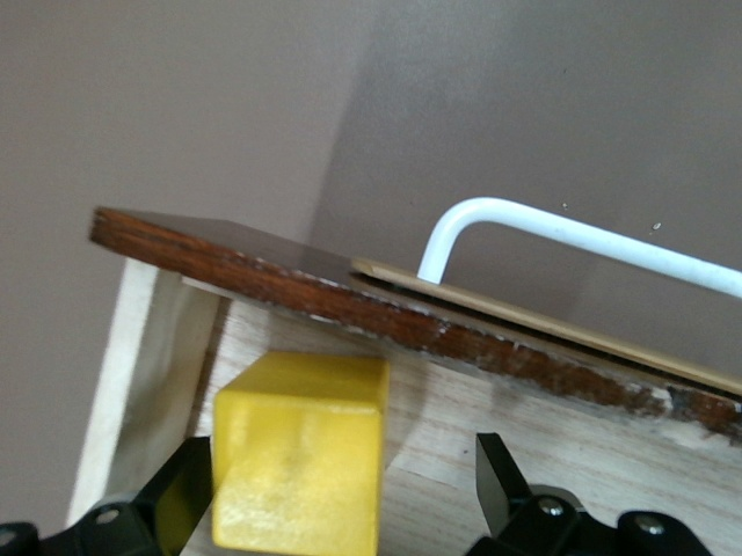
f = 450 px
Prompt: which direction does the white U-shaped bar handle @ (558,238) need to be dragged to reach the block @ (299,451), right or left?
Response: left

Prompt: If the robot picked up the block @ (299,451) and carried it over to the white U-shaped bar handle @ (558,238), would it move up or down in the image?
Response: up

